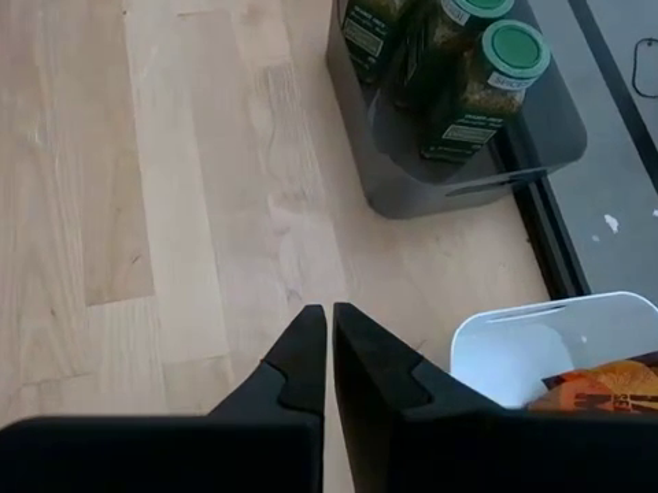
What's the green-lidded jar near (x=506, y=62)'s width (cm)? 4.7
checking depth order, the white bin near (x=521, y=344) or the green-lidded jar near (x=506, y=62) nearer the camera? green-lidded jar
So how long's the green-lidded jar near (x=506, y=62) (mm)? 111
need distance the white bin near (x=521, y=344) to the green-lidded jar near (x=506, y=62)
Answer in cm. 19.9
